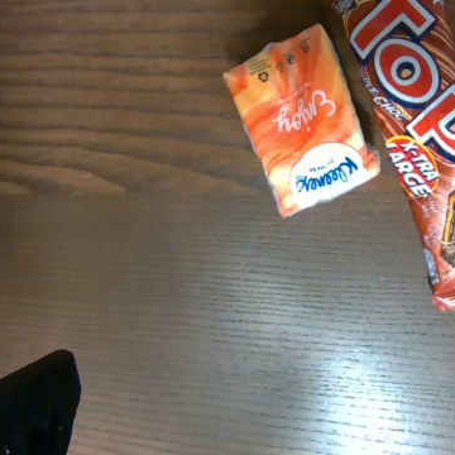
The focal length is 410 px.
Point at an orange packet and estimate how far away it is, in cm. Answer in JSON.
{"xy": [288, 89], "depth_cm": 18.3}
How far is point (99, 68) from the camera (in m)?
0.22
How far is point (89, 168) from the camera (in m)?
0.23
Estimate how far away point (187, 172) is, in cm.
22.6
